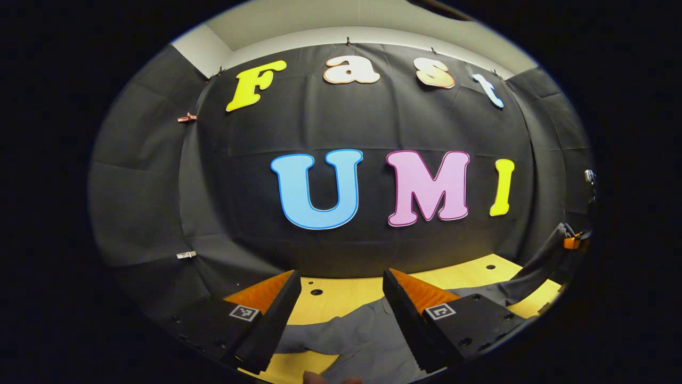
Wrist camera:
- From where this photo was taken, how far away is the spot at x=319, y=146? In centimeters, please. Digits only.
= 58.0
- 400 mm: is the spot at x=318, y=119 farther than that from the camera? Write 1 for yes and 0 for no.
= 1
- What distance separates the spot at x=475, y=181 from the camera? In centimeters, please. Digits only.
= 54.9
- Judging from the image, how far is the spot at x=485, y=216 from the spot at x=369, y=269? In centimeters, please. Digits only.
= 60.8
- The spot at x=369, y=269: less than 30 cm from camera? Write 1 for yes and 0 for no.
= 0
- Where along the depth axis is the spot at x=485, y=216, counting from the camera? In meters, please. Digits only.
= 0.566
